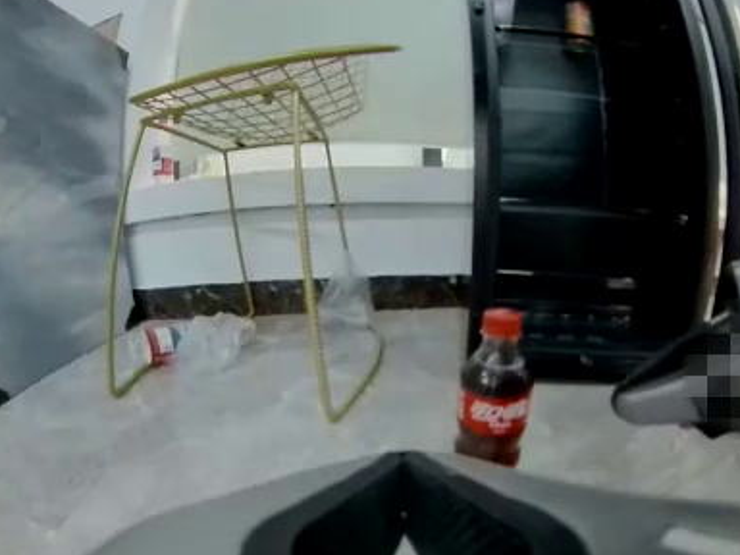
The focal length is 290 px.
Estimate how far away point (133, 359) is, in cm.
42.8
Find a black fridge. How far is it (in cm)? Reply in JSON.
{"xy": [590, 110], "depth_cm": 48.6}
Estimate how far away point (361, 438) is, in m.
0.306
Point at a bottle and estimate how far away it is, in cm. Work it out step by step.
Pixel: (496, 388)
Edge pixels: (462, 380), (530, 390)
Size in pixels = √((530 - 462)² + (390 - 380)²) = 69 px
Real size ≈ 5.2 cm
Depth = focal length × real size / size in pixels = 290 × 5.2 / 69 = 21.9 cm
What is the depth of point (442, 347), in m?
0.548
